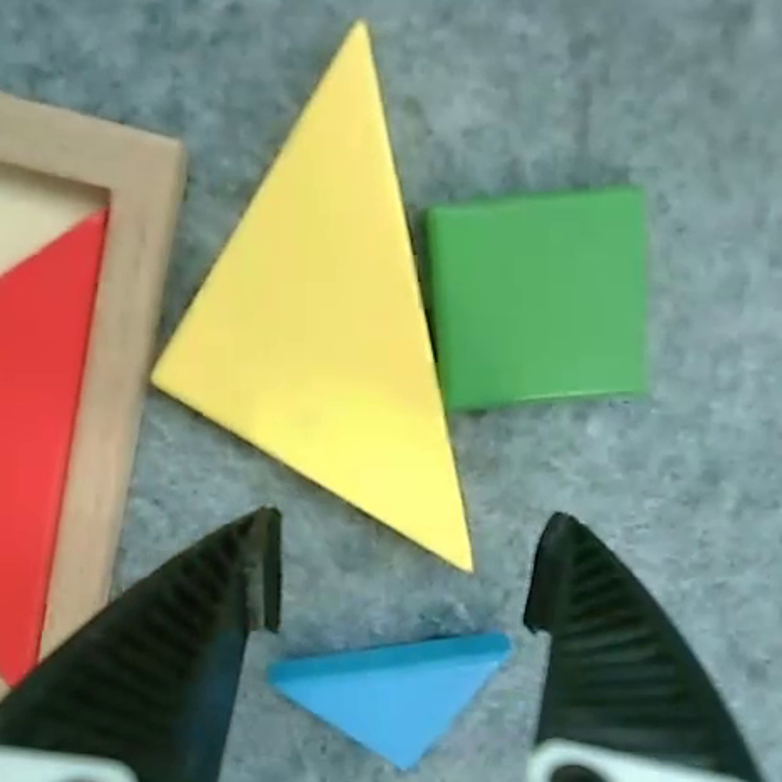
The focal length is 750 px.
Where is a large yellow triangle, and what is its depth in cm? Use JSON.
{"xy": [328, 358], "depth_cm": 13.0}
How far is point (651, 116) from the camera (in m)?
0.129
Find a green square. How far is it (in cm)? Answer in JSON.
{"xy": [537, 296], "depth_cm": 12.7}
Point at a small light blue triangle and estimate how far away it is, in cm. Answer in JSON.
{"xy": [395, 693], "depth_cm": 14.7}
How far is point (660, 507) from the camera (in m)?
0.146
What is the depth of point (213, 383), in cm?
13.1
